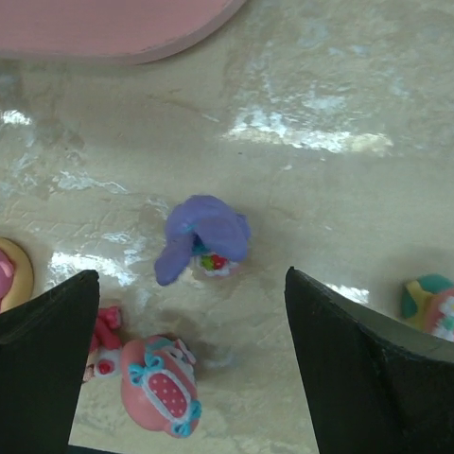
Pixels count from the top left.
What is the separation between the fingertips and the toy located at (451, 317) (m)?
Roughly 0.123 m
